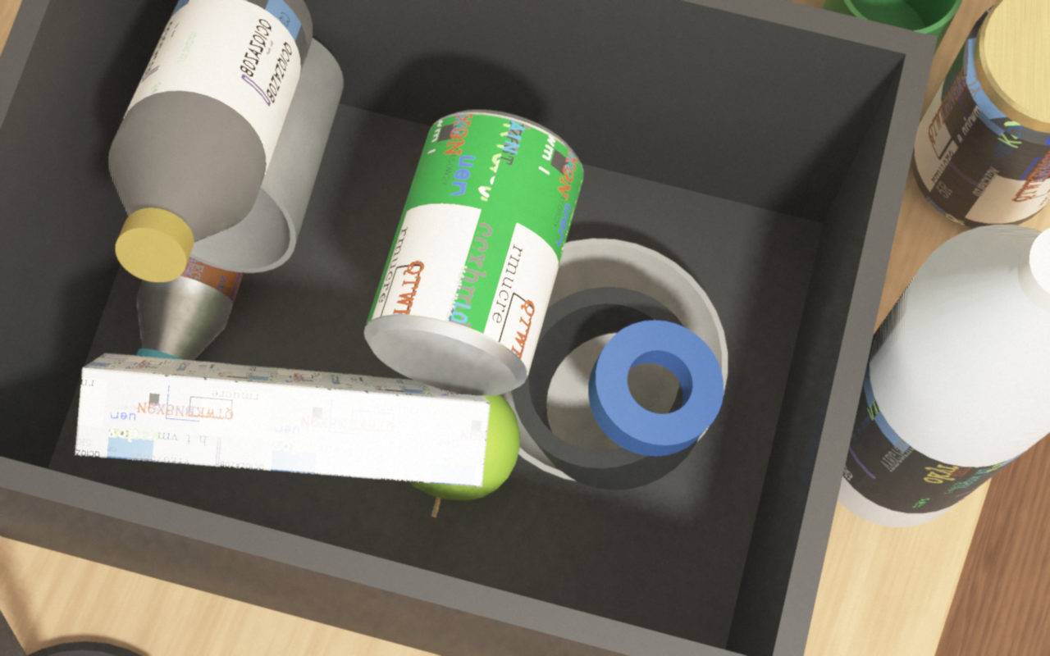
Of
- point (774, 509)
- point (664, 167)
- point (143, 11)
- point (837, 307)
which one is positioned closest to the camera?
point (837, 307)

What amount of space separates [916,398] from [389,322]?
227 mm

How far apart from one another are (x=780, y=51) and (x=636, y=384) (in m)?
0.224

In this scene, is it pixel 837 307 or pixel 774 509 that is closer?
pixel 837 307

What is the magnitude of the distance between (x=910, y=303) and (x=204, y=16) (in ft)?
1.129

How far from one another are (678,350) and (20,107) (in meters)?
0.323

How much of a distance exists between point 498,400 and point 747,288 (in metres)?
0.182

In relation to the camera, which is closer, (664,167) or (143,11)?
(143,11)

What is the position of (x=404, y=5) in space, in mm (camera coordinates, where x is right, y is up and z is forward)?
(-59, 160, 845)

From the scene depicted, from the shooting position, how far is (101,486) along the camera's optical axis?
703 mm

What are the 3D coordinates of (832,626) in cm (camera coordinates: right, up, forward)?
(16.3, -15.8, 90.6)

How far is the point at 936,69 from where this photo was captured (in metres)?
0.999

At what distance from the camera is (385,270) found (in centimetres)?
75.0

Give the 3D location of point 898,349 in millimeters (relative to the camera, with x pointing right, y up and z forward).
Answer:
(159, -9, 727)

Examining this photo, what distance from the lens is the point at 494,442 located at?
0.841 metres

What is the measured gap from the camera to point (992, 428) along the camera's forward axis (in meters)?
0.706

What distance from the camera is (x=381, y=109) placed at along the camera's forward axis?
980mm

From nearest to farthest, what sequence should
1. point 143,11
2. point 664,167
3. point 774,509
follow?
point 774,509 < point 143,11 < point 664,167

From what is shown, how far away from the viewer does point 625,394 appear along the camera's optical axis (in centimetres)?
80.8

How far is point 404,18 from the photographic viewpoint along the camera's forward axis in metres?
0.859

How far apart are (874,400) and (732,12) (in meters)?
0.188

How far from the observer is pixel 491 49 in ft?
2.845
